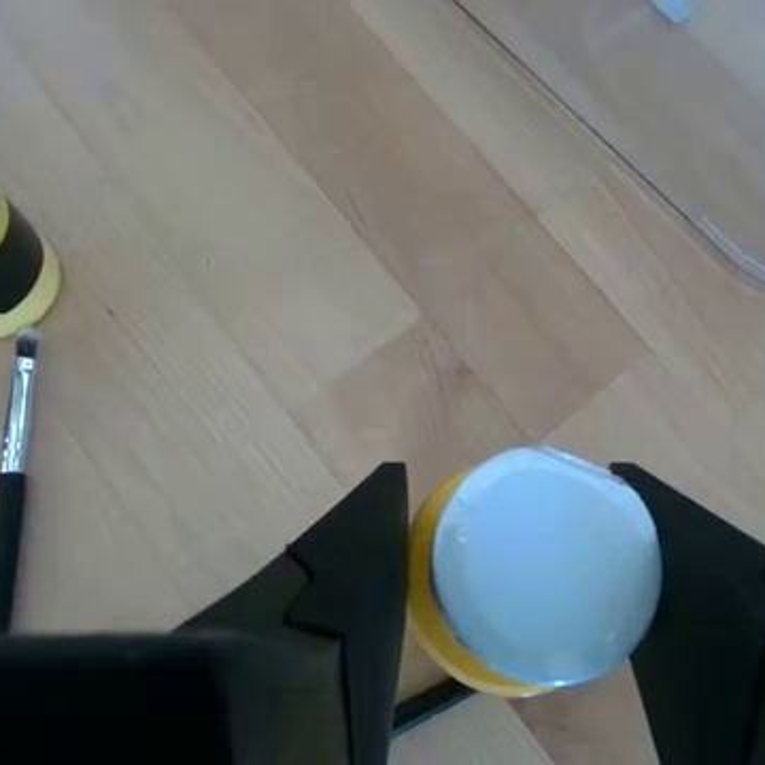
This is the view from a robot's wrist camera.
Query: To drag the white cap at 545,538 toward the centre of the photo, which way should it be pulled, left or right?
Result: left
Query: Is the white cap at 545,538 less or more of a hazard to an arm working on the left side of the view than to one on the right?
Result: less
